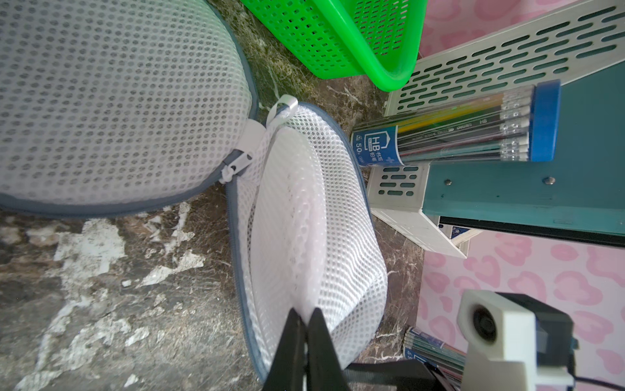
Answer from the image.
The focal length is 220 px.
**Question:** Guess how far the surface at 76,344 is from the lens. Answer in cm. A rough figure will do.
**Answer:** Roughly 14 centimetres

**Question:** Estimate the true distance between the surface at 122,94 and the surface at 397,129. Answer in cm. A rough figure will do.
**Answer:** Roughly 27 centimetres

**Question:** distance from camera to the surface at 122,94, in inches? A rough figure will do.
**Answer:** Roughly 5 inches

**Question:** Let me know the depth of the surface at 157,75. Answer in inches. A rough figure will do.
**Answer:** Roughly 6 inches

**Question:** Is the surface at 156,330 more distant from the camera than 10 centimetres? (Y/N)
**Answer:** Y

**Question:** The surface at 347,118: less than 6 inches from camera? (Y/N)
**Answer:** N

